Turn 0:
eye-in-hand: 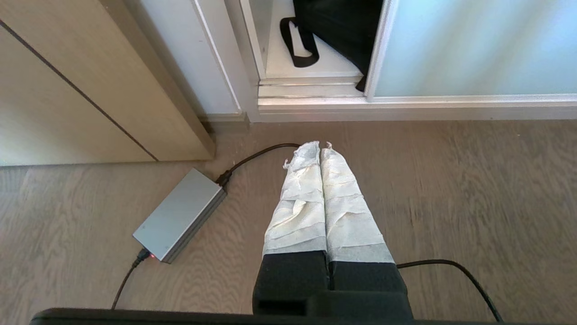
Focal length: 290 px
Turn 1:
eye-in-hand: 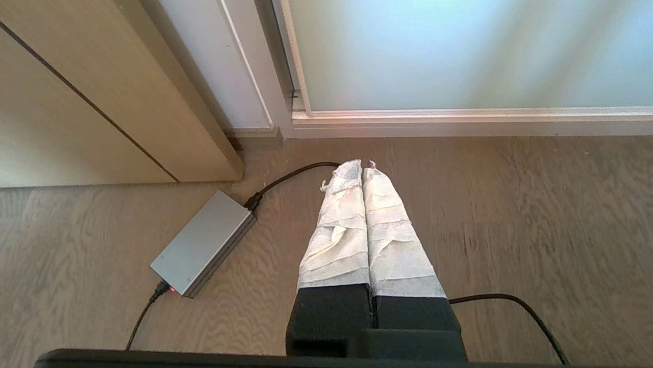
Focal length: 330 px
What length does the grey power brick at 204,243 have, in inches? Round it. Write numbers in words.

nine inches

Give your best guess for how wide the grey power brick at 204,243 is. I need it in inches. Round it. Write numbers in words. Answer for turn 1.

five inches

